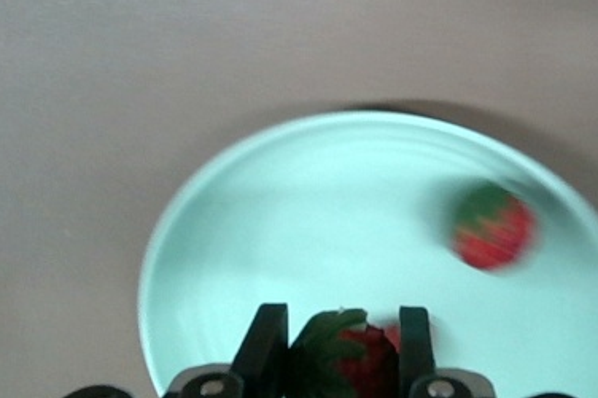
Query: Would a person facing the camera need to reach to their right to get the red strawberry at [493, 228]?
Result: no
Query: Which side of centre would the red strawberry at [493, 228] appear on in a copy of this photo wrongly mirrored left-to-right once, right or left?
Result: left
